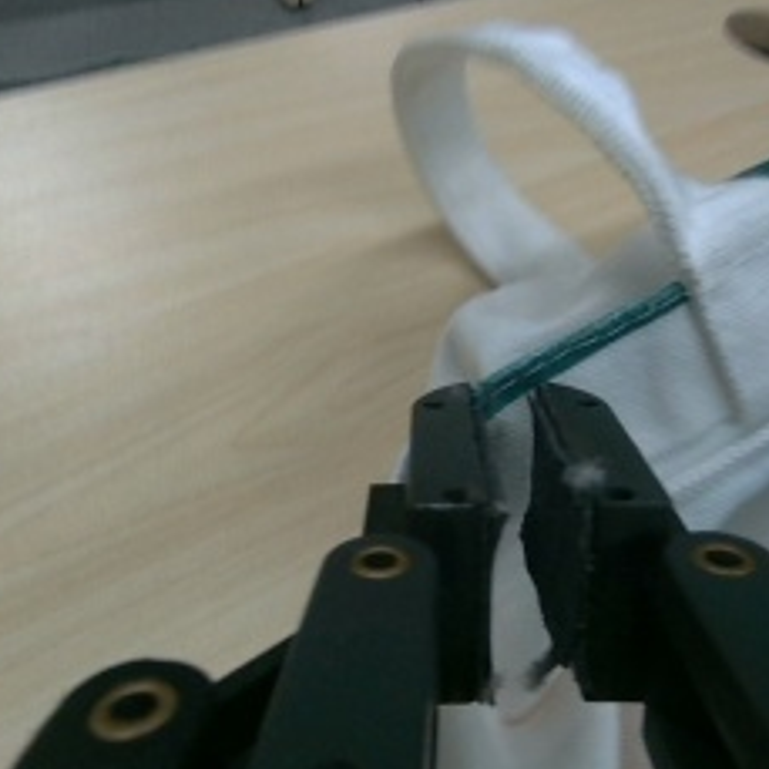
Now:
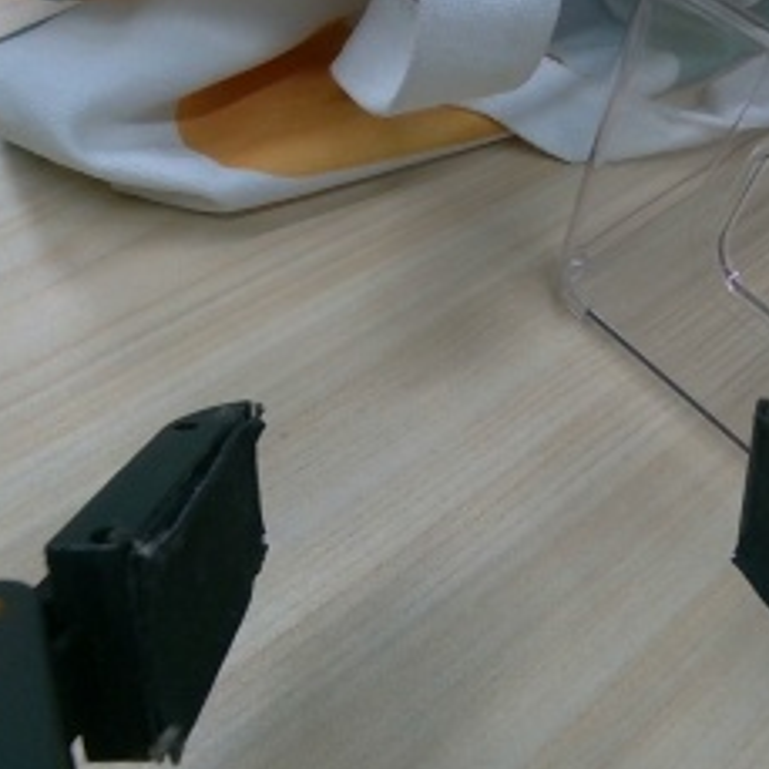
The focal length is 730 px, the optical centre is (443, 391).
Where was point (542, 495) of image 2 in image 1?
out of view
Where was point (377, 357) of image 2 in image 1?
out of view
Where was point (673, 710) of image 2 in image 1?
out of view
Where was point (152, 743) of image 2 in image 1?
on the gripper
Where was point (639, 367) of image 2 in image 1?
out of view
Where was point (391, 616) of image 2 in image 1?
out of view
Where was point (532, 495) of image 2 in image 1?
out of view
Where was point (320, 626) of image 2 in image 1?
out of view
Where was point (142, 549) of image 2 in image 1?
on the gripper
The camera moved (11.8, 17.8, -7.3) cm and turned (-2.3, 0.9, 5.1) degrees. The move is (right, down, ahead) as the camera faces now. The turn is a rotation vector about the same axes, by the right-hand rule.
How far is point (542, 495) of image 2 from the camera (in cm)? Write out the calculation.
Match in image 1: out of view, so can't triangulate
Depth ≈ 14.6 cm
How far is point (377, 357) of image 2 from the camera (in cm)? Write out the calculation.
Match in image 1: out of view, so can't triangulate
Depth ≈ 16.1 cm
